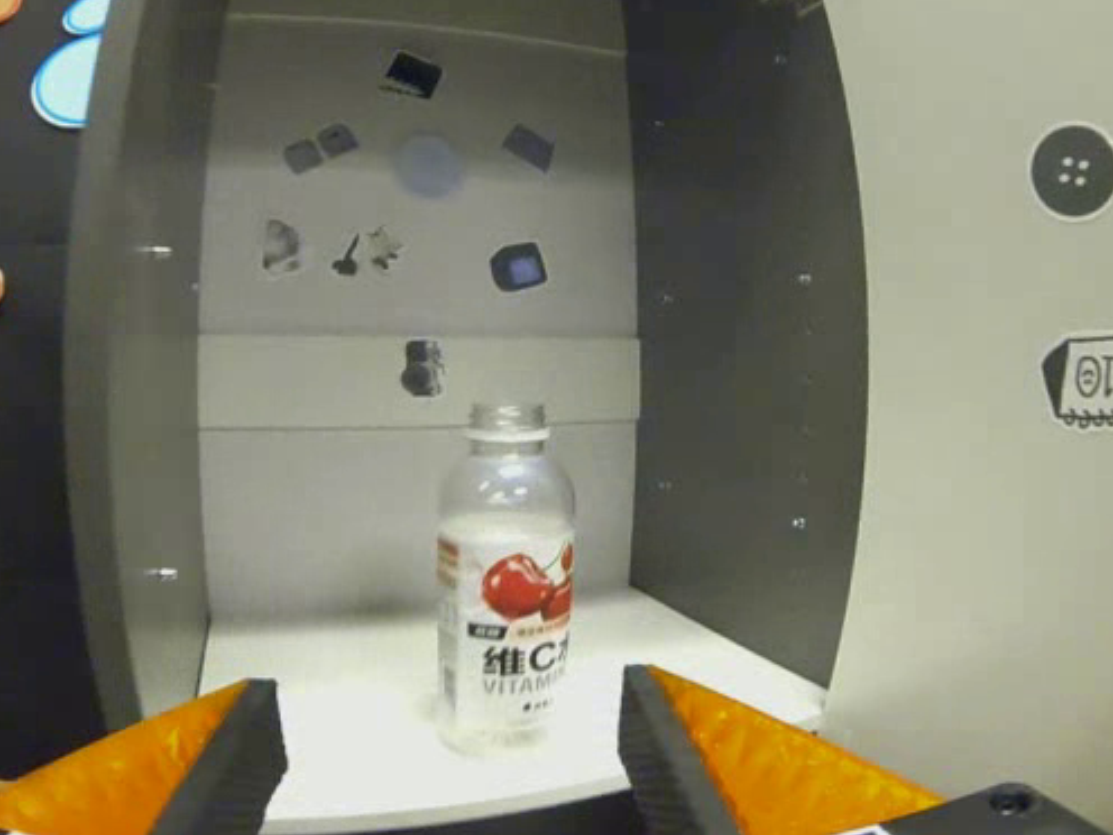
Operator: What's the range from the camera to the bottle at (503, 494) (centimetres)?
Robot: Approx. 32.0cm
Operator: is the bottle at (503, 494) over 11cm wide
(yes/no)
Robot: No
